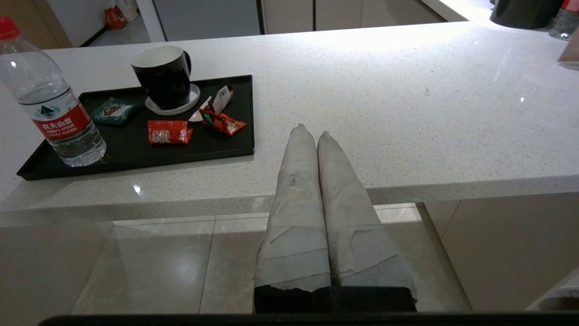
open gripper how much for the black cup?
8.6 cm
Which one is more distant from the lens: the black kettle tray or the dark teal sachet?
the dark teal sachet
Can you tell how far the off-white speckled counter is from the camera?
52.2 cm
